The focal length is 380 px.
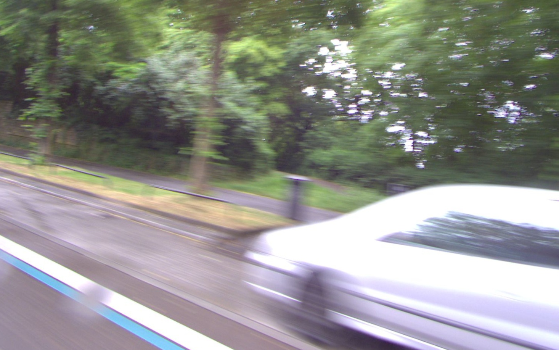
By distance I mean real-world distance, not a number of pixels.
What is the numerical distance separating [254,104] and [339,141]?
296 inches

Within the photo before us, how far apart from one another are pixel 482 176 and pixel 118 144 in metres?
19.1

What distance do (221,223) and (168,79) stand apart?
42.7 feet

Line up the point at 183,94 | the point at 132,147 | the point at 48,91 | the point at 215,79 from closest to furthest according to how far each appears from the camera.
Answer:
the point at 215,79
the point at 48,91
the point at 183,94
the point at 132,147

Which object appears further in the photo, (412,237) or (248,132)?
(248,132)

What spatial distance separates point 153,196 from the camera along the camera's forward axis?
10.2m

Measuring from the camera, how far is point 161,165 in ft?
60.3

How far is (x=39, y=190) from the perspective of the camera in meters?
10.7

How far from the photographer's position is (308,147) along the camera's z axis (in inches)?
948

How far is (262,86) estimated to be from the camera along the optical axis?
71.2 feet

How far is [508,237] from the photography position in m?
2.62

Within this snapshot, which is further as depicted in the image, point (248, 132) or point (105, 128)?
point (105, 128)

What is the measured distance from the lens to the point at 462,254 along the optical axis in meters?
4.02

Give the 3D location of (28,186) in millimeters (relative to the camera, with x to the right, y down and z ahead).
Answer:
(-7019, 290, 11337)

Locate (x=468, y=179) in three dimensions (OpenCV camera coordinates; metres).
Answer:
(6.87, 0.16, 13.10)

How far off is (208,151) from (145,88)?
1069 centimetres

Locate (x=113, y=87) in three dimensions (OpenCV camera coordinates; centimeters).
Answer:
(-837, -429, 1991)

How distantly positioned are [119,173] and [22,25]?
6.27 meters

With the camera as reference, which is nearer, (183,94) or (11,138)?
(183,94)

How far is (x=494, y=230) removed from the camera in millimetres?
2735

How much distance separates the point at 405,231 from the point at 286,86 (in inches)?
996

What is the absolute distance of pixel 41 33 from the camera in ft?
54.8

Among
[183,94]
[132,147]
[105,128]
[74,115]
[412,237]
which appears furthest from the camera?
[74,115]
